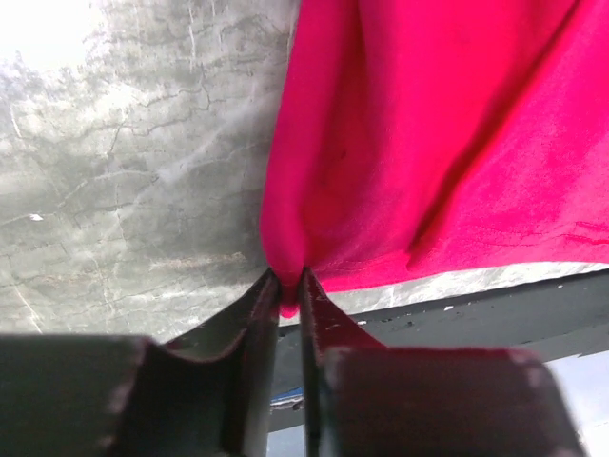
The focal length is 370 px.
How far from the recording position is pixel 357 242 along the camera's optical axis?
0.442 feet

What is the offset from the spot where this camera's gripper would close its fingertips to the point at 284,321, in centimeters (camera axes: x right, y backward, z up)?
(-0.3, -2.8, -2.5)

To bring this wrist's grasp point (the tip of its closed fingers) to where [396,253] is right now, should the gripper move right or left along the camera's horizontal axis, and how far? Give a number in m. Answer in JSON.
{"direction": "right", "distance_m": 0.044}

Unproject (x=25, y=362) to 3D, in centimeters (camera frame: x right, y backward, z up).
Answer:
(-2.5, -3.3, -1.2)

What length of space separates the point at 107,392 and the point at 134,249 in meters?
0.101

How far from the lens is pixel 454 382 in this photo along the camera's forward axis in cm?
3.2

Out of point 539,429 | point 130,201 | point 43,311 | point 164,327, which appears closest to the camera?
point 539,429

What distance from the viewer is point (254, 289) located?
11.5 centimetres

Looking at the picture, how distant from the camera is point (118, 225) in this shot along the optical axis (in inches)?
4.55

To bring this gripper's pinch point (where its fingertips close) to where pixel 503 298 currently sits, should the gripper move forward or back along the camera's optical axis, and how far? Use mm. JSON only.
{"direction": "forward", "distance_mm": 68}

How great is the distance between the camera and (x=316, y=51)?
0.303 ft

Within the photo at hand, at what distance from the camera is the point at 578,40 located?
10.2 cm

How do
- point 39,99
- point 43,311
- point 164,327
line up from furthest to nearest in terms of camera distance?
point 164,327, point 43,311, point 39,99

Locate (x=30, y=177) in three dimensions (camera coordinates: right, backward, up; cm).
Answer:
(-7.2, -9.8, 1.4)

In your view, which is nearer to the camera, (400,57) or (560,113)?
(400,57)

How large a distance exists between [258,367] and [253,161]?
58mm

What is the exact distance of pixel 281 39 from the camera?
0.090 metres

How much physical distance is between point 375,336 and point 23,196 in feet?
0.565

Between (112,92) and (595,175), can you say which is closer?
(112,92)

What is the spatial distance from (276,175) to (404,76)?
1.78 inches

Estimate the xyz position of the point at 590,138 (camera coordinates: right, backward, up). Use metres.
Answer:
(0.104, -0.133, 0.033)

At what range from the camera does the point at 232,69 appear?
0.302 ft

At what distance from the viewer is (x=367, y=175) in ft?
0.377

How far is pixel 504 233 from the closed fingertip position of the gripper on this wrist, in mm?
93

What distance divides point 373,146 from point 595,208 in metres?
0.121

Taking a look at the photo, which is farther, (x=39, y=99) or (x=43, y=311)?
(x=43, y=311)

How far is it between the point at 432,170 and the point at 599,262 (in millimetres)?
139
